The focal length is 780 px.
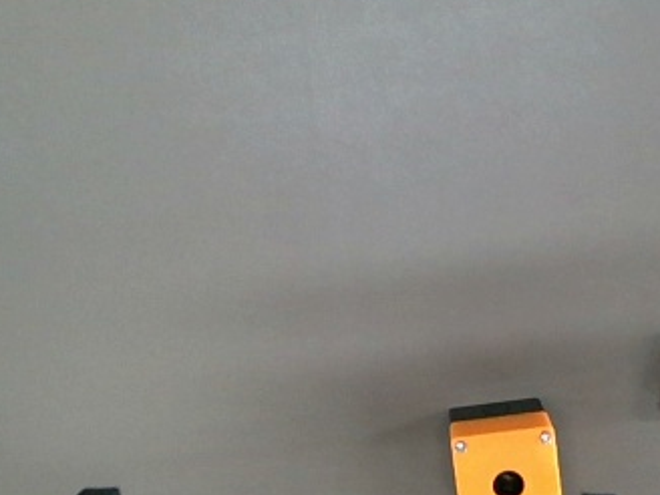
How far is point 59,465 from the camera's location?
2.106 feet

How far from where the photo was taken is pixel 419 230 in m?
0.579

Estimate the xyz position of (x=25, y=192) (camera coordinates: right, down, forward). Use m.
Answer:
(-0.229, -0.042, 0.612)

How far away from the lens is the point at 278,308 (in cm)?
60.1

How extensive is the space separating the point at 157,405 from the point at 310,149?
0.764 feet

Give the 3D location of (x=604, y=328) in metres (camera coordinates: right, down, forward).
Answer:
(0.208, 0.062, 0.573)

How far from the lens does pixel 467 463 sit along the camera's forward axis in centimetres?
54.2

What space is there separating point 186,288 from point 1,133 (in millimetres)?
180

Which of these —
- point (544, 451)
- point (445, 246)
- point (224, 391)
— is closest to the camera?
point (544, 451)

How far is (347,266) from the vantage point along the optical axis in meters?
0.590

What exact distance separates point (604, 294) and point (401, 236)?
159 millimetres

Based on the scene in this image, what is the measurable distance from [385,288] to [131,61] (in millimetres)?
252

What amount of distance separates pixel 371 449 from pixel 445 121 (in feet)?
0.849

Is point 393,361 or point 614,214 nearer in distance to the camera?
point 614,214

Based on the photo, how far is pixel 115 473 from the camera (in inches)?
25.08

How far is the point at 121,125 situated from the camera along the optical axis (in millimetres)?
595

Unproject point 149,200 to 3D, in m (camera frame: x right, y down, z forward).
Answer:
(-0.134, -0.036, 0.601)

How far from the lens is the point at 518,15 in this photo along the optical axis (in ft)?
1.797

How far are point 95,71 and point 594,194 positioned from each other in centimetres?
38.0

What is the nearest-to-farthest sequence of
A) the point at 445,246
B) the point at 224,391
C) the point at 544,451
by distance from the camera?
the point at 544,451 → the point at 445,246 → the point at 224,391

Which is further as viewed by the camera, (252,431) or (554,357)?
(252,431)

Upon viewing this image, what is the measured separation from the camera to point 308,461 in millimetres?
617

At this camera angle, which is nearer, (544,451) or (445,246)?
(544,451)
